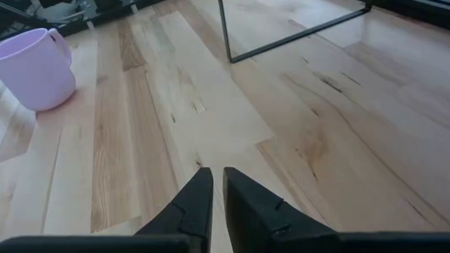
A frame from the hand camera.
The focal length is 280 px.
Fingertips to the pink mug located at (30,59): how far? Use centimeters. That's about 33.3 cm.
